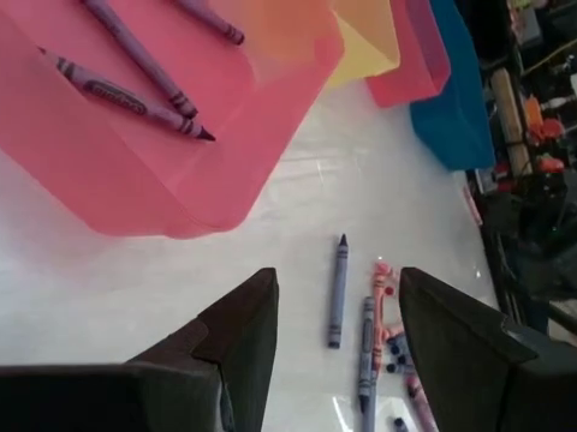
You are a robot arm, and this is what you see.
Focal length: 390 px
- How far apart are the jaw tips and the dark blue crayon (inches)? Tell me briefly.
- Looks like 7.8 in.
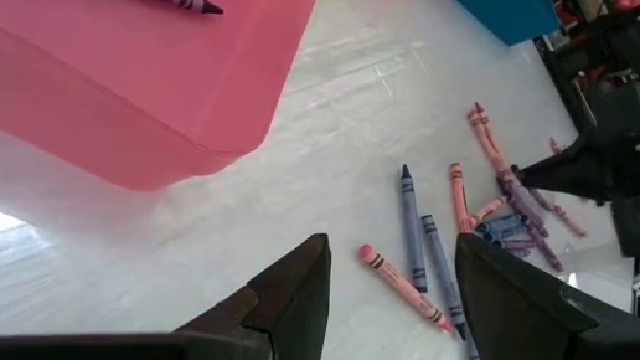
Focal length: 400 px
- How far apart are the jaw tips and the pink tray at pixel (118, 68) (inches)? Tell me briefly.
- Looks like 5.9 in.
